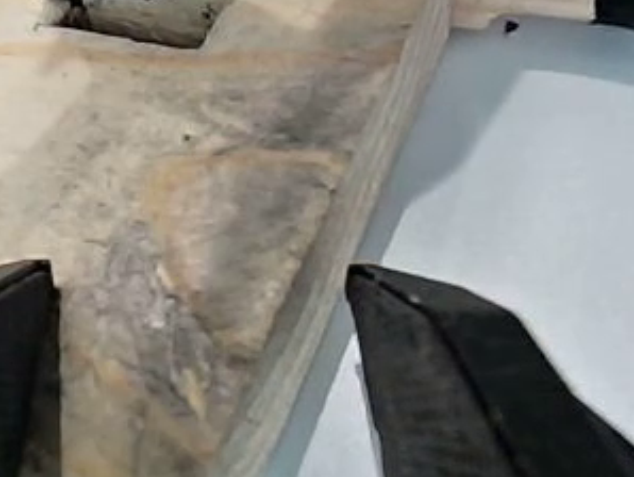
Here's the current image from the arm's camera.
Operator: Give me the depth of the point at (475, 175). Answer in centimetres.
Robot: 13.2 centimetres
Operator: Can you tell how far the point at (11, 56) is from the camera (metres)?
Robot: 0.121 metres
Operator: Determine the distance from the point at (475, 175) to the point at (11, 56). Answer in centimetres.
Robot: 9.5 centimetres
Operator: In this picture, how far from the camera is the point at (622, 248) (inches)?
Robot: 4.7 inches
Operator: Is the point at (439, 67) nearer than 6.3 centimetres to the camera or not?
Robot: nope
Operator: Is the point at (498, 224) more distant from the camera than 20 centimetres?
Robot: nope
